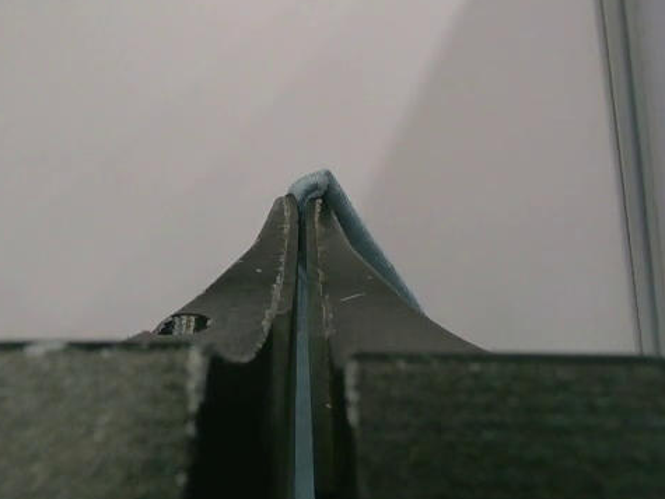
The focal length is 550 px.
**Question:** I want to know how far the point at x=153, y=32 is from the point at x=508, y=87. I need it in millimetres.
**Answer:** Best guess: 458 millimetres.

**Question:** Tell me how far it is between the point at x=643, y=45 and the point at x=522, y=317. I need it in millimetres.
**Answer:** The distance is about 362 millimetres.

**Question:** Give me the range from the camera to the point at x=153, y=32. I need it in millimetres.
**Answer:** 658 millimetres from the camera.

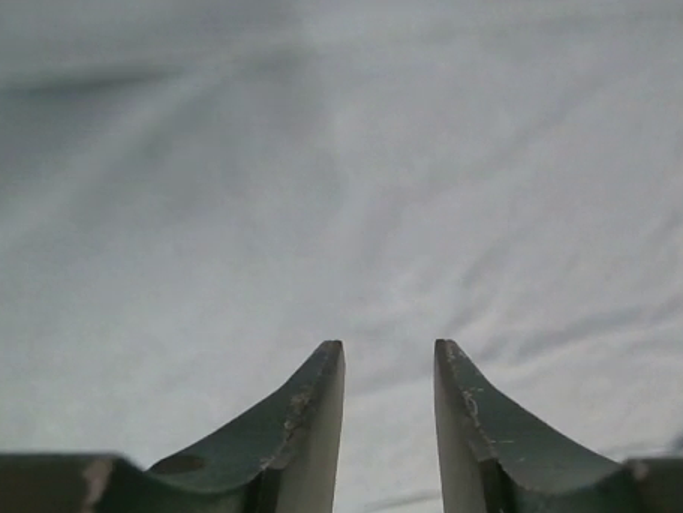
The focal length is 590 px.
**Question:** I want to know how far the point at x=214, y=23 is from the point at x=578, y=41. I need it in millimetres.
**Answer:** Best guess: 130 millimetres.

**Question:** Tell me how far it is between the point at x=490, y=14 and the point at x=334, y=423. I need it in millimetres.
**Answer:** The distance is about 148 millimetres.

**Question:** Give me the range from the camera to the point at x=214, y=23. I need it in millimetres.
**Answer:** 173 millimetres from the camera.

